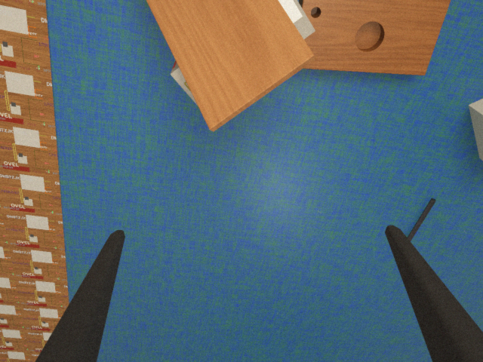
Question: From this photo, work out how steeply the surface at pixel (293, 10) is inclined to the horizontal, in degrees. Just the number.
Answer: 0

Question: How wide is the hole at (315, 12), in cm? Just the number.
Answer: 0.9

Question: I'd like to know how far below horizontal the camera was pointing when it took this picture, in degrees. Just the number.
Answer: 56

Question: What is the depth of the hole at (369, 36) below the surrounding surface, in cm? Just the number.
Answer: 1.0

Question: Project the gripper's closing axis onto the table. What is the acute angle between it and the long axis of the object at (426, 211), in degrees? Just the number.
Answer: 78

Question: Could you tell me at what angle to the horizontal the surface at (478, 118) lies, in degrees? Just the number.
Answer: 90

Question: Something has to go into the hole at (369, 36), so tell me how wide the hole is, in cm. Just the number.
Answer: 2.7

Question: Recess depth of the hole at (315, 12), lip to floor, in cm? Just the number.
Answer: 1.6

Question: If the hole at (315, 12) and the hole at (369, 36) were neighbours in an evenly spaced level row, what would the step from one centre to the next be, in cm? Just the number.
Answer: 5.6

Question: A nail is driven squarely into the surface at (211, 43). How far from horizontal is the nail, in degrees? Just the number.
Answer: 41

